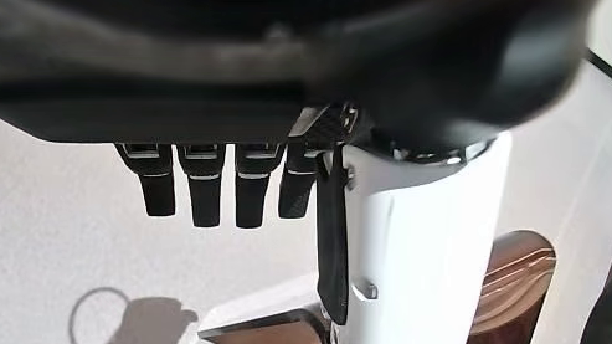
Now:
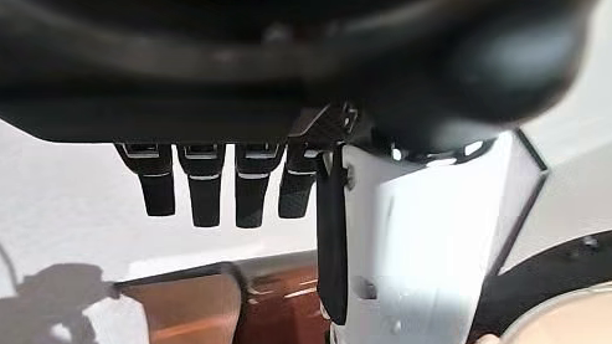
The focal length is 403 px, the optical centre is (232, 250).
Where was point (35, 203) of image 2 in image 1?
[115, 270]
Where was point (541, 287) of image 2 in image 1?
out of view
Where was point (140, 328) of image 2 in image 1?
out of view
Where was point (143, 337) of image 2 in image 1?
out of view
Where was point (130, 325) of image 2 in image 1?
out of view
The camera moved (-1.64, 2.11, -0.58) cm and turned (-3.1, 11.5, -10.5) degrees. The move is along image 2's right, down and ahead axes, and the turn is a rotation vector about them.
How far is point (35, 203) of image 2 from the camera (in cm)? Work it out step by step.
Same point in image 1: (115, 270)
Lens distortion: small
Corrected for the turn = (115, 270) rotated by (3.1, -11.5, 10.5) degrees = (21, 218)
Disparity in y = 218 - 203 = 15 px
Pixels from centre = 218 - 250 = -32 px
Depth = (focal length * move down - pixels from centre * move ahead) / disparity = (403 * 2.11 - (-32) * (-0.58)) / 15 = (850.33 - 18.56) / 15 = 831.77 / 15 = 55.5 cm
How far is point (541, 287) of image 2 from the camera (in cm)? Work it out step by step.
Same point in image 1: out of view, so can't triangulate
Depth ~ 47.9 cm
